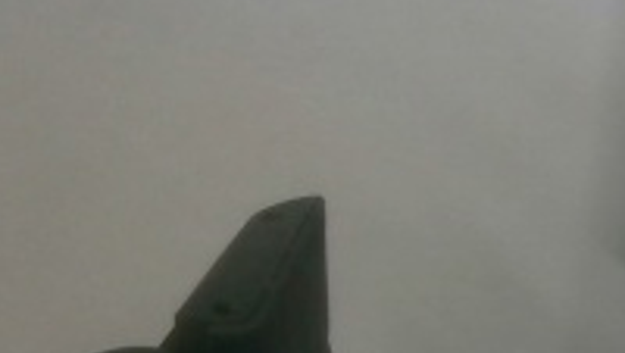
For the log: distance between the spot at pixel column 210, row 226 and the spot at pixel column 614, row 276?
[1] 35 mm
[2] 113 mm
[3] 63 mm
[4] 19 mm
Answer: 2
For the log: distance between the spot at pixel column 14, row 345 and the spot at pixel column 460, row 313?
[1] 117 mm
[2] 63 mm
[3] 217 mm
[4] 403 mm
Answer: 1
For the log: distance between the spot at pixel column 560, row 20 and the spot at pixel column 285, row 288?
[1] 178 mm
[2] 49 mm
[3] 76 mm
[4] 116 mm
Answer: 1
Can you tell me which is farther away, the spot at pixel column 285, row 288 or the spot at pixel column 510, row 82?
[1] the spot at pixel column 285, row 288
[2] the spot at pixel column 510, row 82
Answer: 2
How far does the spot at pixel column 460, row 313 lie from the point of view of this shot?
[1] 357 mm
[2] 84 mm
[3] 737 mm
[4] 173 mm
Answer: 4
So how far away from us is the spot at pixel column 614, row 276 in this picture?
[1] 426 mm
[2] 170 mm
[3] 269 mm
[4] 107 mm
Answer: 2
Depth estimate for the spot at pixel column 560, row 20, please.
[1] 220 mm
[2] 154 mm
[3] 317 mm
Answer: 1
